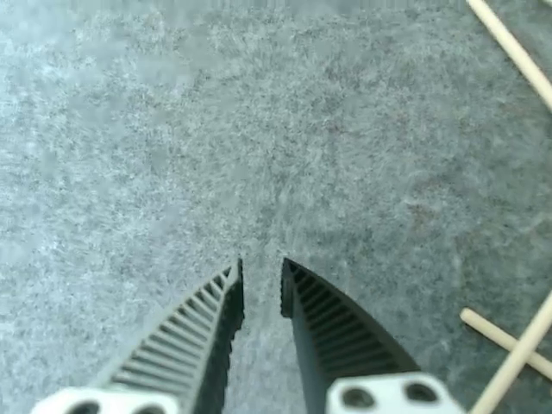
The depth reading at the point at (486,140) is 17.8 centimeters.
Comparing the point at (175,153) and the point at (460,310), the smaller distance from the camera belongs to the point at (460,310).
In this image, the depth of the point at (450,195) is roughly 17.5 centimeters.
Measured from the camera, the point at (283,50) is 20.2 centimeters away.
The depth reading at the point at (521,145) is 17.6 centimeters.
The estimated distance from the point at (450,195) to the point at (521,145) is 3.9 centimeters.
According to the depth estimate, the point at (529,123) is 17.7 centimeters from the camera.
